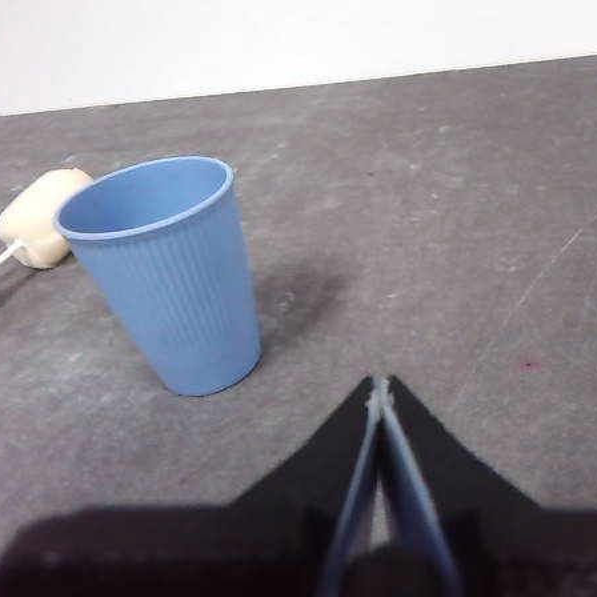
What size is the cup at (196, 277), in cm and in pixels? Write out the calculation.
Real size ≈ 12.1 cm
Edge pixels: (124, 170), (255, 363)
Size in the image = √((255 − 124)² + (363 − 170)²) = 233 px
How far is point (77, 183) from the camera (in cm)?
46.5
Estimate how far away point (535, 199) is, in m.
0.438
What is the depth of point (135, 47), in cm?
77.6
